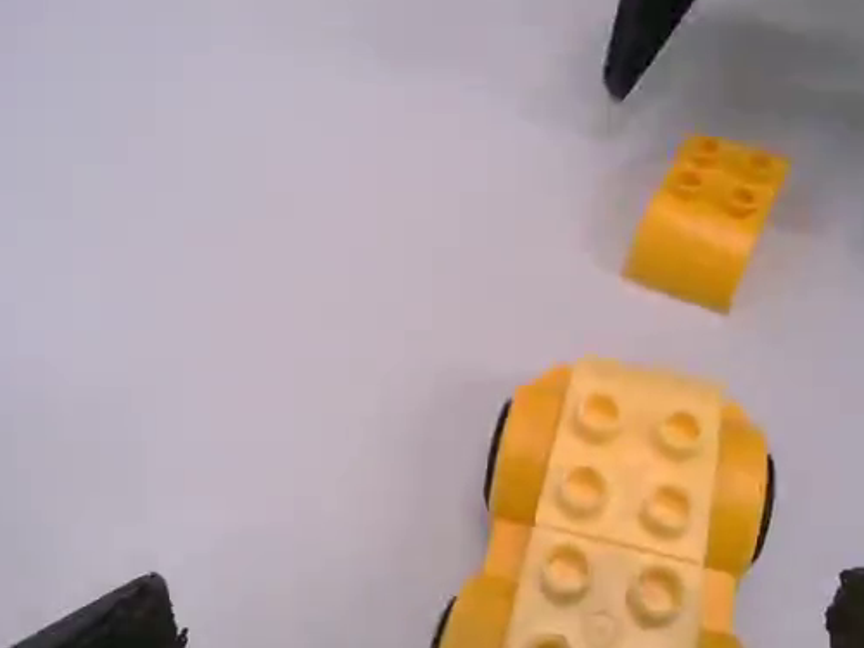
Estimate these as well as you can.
Input: How far away along the pointing direction is the yellow car near (609, 581) from the gripper fingertips? Roughly is fine. Say it as you would aloud.
Output: Two centimetres
Input: If you want to line up with the yellow car near (609, 581), is it a left or a right move?
Output: Right
